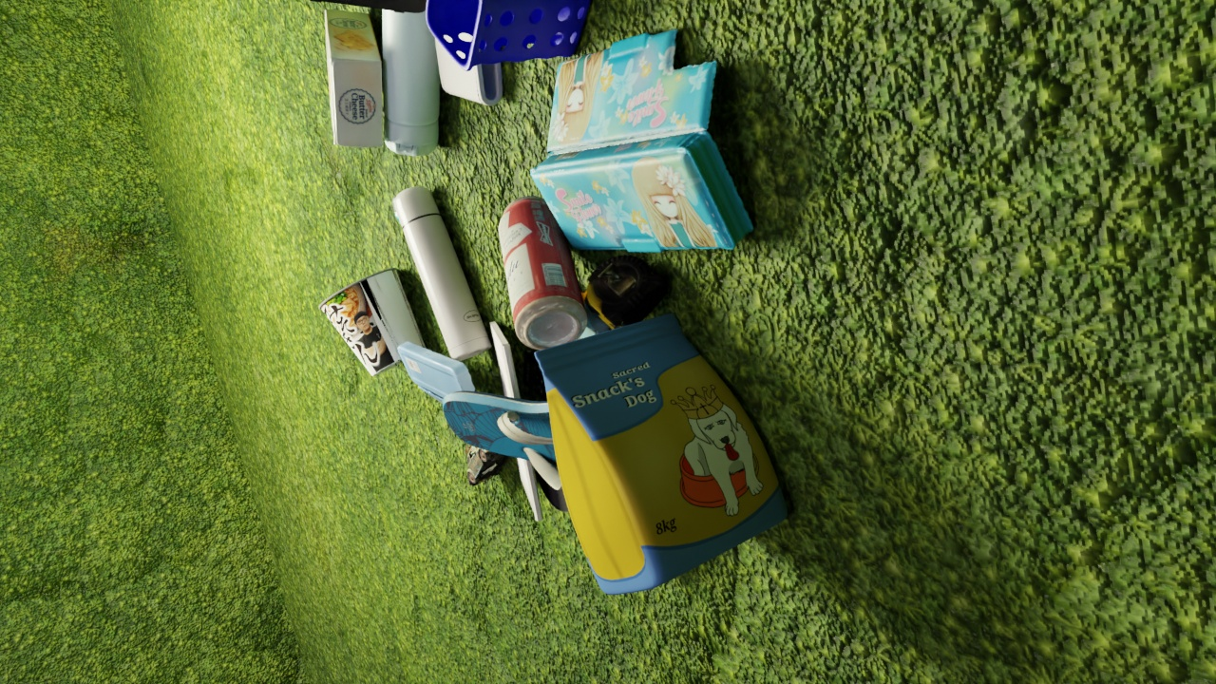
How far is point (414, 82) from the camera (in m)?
0.97
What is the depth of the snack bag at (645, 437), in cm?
73.3
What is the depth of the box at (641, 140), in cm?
73.5
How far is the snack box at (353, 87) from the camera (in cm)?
106.5
